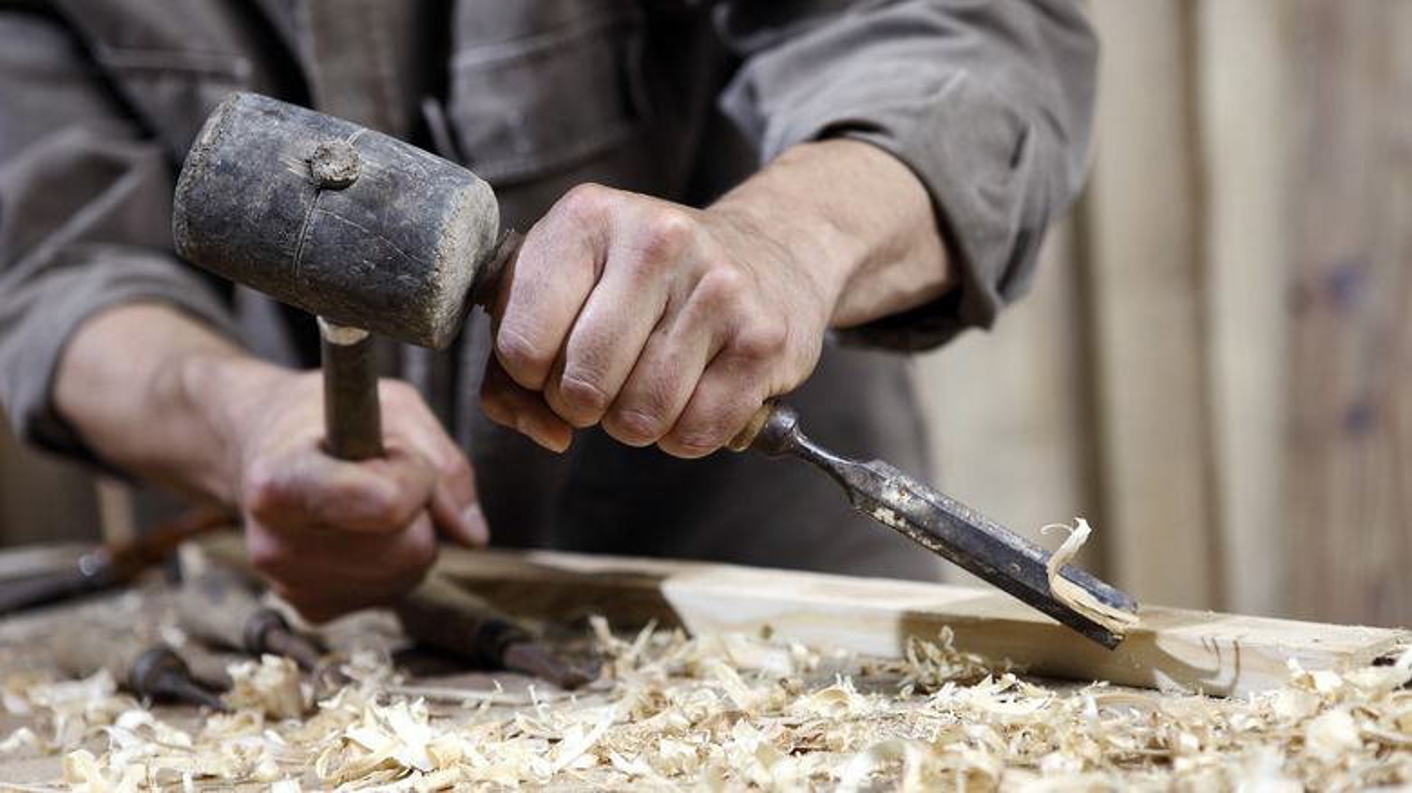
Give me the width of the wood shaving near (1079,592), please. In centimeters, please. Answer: Just about 0.8 cm.
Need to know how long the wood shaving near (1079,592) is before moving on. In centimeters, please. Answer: Looks like 4.4 cm.
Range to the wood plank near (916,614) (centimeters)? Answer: 71.1 cm, roughly.
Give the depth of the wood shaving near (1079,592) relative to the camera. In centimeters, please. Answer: The depth is 64.4 cm.
